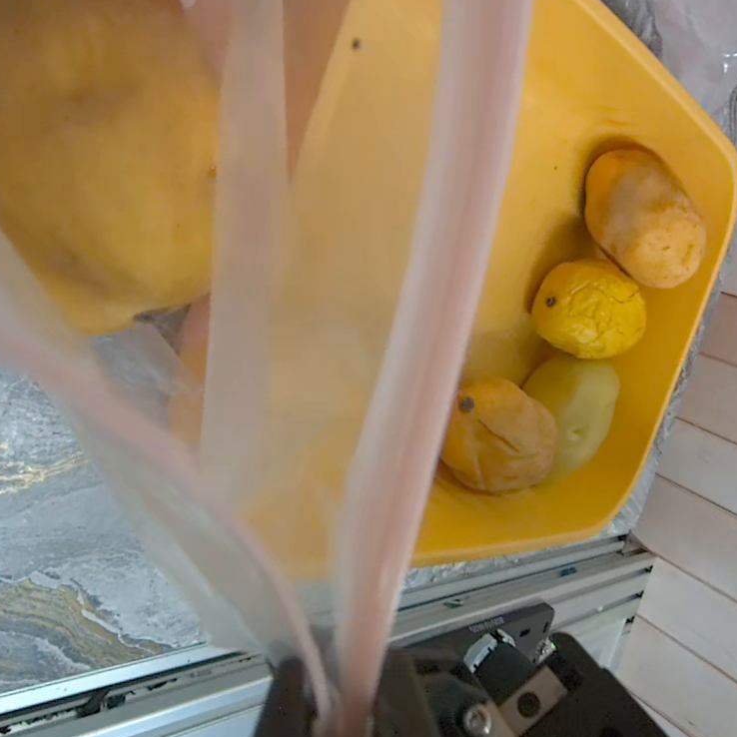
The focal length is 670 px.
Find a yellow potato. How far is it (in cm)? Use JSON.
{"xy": [642, 219], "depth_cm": 40.3}
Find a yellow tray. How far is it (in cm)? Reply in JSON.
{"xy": [602, 98], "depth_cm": 36.5}
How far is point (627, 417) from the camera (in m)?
0.464
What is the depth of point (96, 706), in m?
0.315
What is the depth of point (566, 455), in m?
0.440
